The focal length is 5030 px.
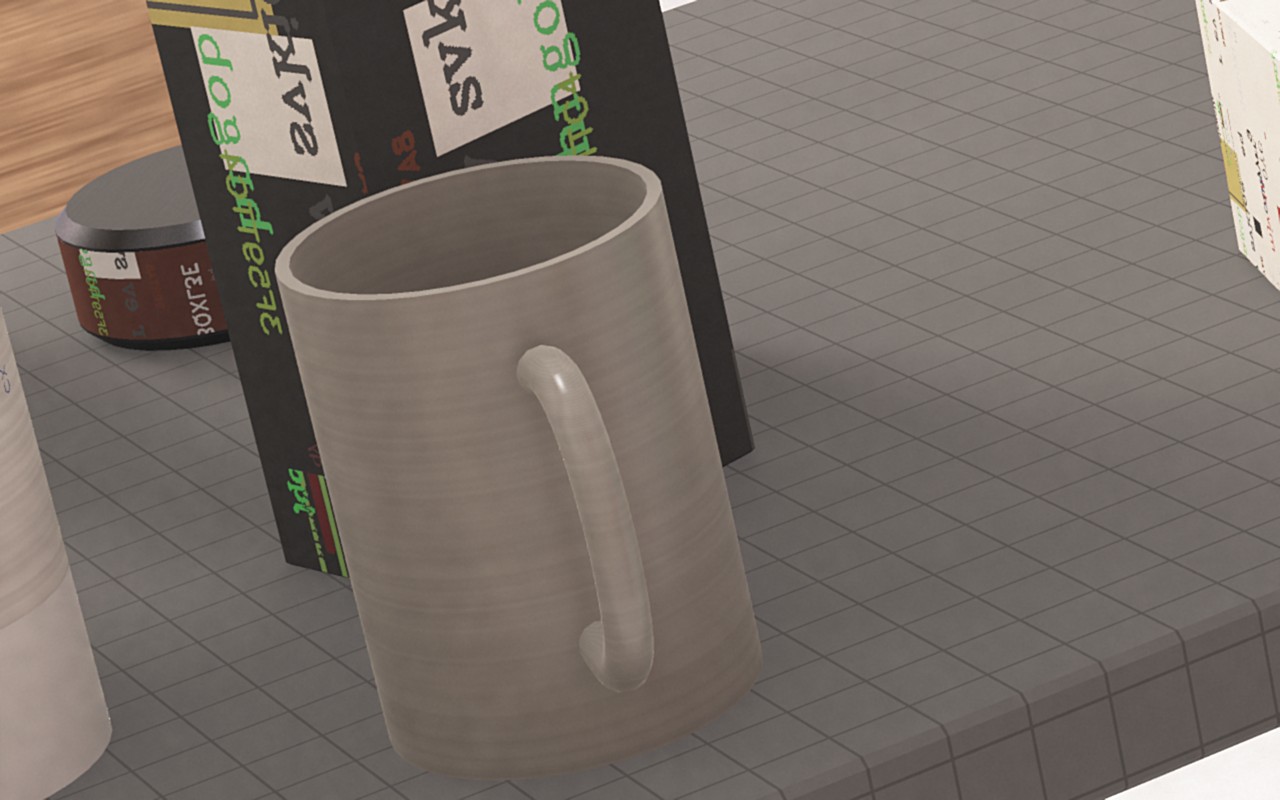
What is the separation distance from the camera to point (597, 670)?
1.016m

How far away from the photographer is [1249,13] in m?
1.190

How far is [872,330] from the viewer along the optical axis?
1251mm

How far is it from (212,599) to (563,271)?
20.0cm

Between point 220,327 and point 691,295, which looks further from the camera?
point 220,327

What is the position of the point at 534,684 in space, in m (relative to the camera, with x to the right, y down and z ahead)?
(-0.022, 0.058, 1.030)

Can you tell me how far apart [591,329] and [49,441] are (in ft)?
1.067

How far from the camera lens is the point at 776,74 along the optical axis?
58.12 inches

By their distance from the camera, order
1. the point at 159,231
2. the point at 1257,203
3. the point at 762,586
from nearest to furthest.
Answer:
the point at 762,586, the point at 1257,203, the point at 159,231

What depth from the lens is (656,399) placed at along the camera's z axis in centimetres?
102.5

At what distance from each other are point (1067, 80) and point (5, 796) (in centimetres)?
45.7

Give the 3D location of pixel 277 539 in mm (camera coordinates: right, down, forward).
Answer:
(-87, 33, 1200)

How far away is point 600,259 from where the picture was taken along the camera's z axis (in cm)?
100.9

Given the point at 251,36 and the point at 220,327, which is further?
the point at 220,327

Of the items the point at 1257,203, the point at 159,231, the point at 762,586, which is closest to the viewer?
the point at 762,586

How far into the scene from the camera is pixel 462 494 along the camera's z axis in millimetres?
1016

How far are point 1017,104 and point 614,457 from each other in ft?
1.446

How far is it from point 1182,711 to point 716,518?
105 millimetres

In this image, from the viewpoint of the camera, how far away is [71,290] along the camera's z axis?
137.0 cm

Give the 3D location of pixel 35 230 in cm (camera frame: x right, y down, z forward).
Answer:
(-17.8, -5.0, 148.4)

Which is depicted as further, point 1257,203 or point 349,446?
point 1257,203

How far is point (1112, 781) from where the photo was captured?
40.93 inches

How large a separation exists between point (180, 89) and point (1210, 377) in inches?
9.77
